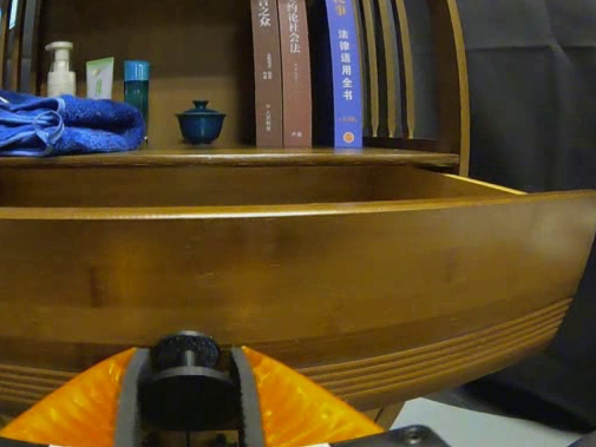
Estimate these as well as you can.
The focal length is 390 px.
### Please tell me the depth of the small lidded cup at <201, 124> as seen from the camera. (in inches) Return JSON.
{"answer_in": 19.7}

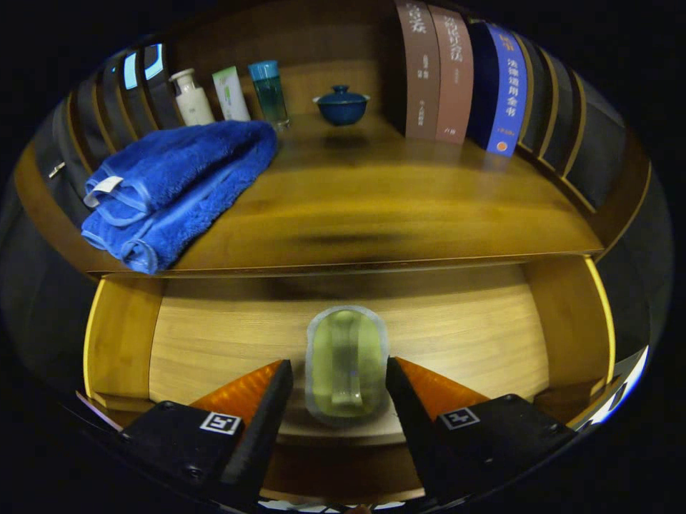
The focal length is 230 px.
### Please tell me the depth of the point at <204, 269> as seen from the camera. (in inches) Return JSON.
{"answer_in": 5.1}

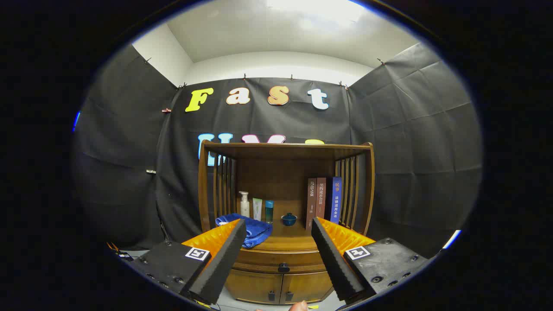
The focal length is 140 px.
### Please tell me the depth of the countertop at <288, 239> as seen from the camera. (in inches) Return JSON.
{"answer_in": 17.6}

